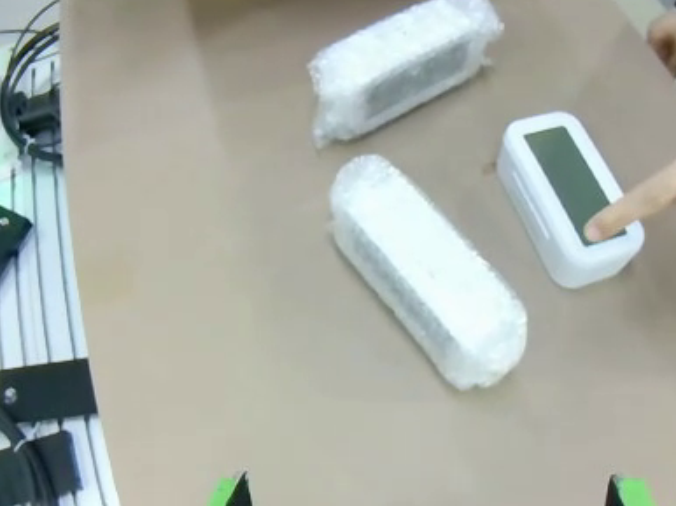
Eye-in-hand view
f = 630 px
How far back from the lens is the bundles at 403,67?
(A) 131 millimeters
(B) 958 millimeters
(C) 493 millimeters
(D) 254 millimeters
C
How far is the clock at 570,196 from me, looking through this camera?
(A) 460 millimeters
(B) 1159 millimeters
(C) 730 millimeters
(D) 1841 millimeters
A
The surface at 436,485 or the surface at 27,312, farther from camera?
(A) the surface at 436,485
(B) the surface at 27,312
B
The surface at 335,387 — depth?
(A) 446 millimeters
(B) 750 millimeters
A
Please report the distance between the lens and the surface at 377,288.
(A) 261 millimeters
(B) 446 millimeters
B
